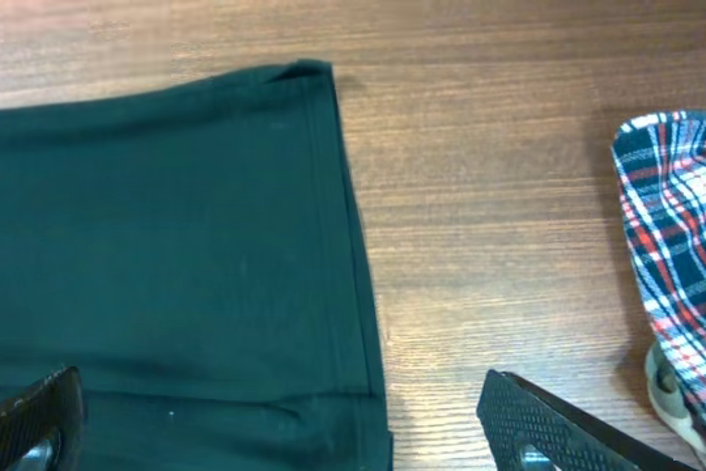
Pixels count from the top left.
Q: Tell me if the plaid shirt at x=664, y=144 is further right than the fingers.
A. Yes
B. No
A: A
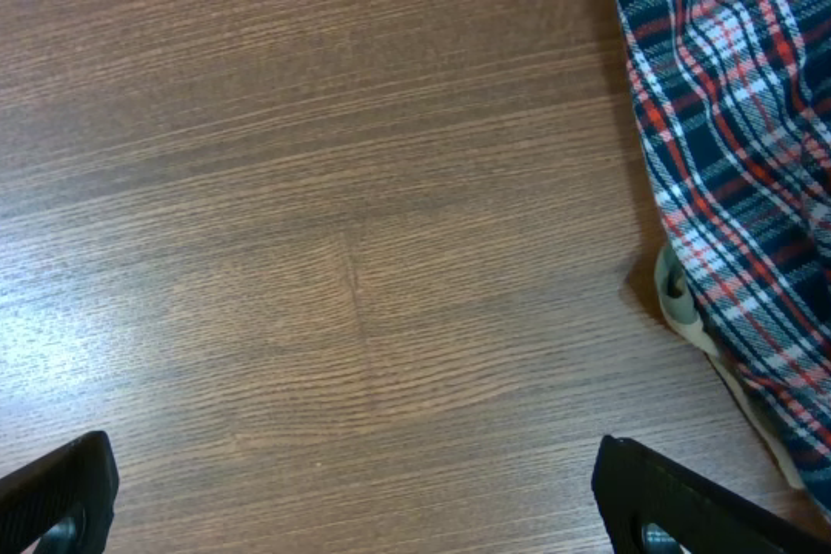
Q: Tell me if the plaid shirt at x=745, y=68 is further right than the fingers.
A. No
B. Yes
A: B
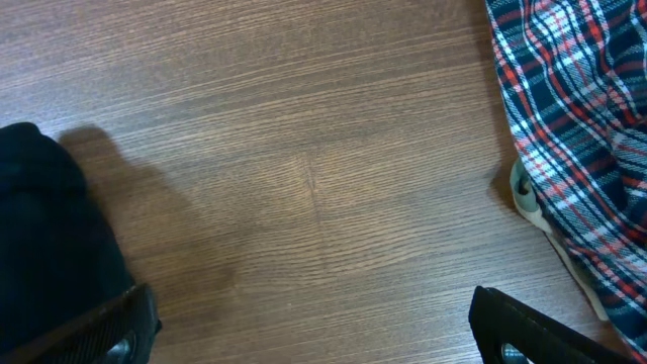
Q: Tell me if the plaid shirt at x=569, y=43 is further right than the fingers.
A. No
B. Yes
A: B
